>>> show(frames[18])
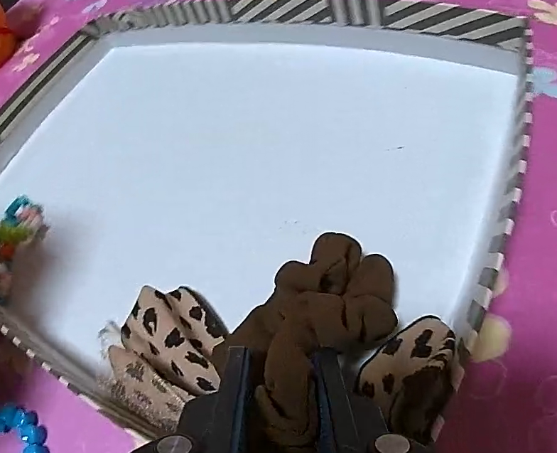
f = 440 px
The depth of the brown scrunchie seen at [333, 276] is 6 inches.
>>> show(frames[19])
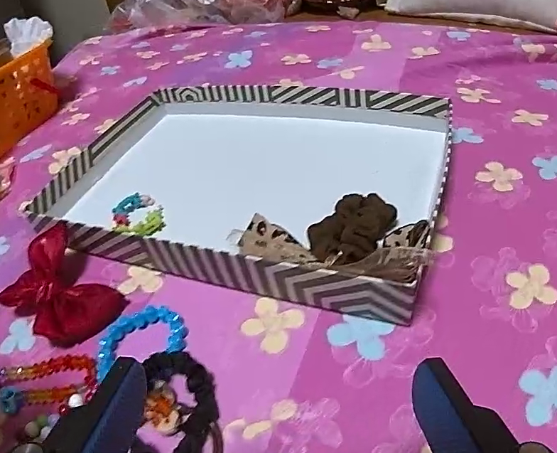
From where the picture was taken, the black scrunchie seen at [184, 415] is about 9 inches away.
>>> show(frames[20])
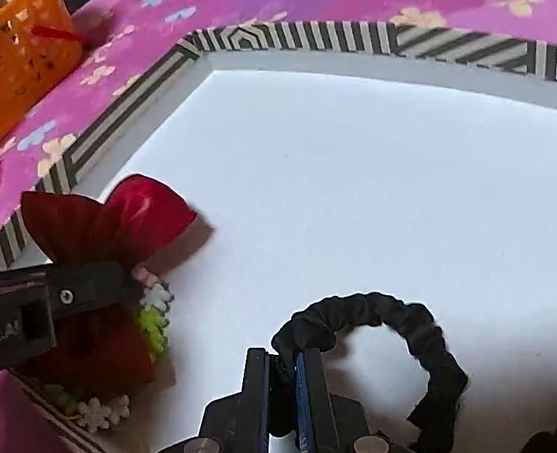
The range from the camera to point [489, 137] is 7 inches.
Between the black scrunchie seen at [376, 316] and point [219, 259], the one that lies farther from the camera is point [219, 259].
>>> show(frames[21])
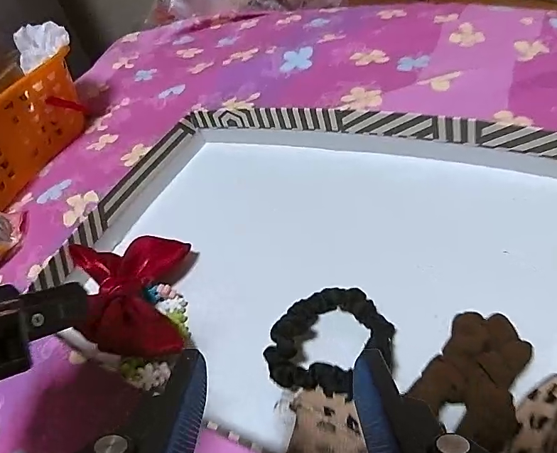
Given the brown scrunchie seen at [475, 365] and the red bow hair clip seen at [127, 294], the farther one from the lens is the red bow hair clip.
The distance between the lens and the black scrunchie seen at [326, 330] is 9 inches.
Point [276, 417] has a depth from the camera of 8 inches.
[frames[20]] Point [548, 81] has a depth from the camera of 7 inches.
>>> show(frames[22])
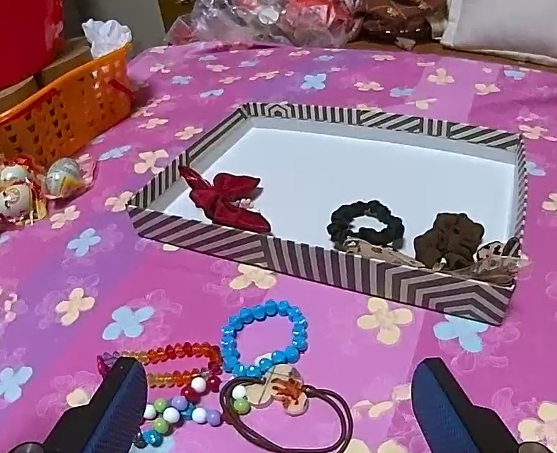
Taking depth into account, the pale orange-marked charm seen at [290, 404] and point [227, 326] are 3 inches apart.
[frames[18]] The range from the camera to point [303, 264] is 6 inches.
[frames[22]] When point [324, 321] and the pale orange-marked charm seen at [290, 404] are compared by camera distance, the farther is point [324, 321].
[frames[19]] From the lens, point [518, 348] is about 8 inches away.
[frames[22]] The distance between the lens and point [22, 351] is 12 inches.
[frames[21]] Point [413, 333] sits 8 inches from the camera.
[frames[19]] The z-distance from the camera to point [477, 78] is 19 inches.
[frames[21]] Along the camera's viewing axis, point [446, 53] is 17 inches out.
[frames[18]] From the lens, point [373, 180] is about 7 inches away.
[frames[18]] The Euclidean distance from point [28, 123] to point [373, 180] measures 11 inches.
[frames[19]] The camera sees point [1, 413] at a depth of 9 inches.
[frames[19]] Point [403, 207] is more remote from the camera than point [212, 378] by 3 inches.
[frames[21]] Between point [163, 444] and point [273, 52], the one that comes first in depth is point [163, 444].
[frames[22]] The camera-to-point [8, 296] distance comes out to 14 inches.
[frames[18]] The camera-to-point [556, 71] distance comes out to 8 inches.
